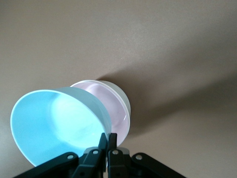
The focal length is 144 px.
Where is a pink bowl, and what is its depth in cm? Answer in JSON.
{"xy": [116, 111], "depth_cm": 25.5}
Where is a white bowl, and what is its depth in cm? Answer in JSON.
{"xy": [124, 94], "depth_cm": 24.6}
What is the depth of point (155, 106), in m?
0.24
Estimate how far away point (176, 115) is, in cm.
23.1
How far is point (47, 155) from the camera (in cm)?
17.5
